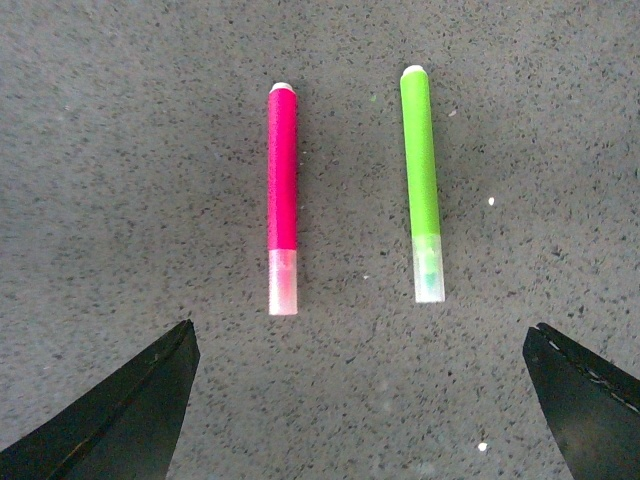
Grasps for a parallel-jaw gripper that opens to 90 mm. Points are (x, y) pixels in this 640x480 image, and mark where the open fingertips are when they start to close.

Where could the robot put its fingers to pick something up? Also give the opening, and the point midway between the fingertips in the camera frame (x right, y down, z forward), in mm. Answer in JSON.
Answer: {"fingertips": [[251, 199], [317, 197]], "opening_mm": 38, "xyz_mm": [-21, -27, 227]}

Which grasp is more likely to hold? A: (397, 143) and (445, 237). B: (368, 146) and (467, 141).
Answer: B

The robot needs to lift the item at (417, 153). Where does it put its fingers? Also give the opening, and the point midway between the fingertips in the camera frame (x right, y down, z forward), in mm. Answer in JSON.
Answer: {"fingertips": [[388, 185], [453, 182]], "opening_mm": 36, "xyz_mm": [56, -34, 220]}

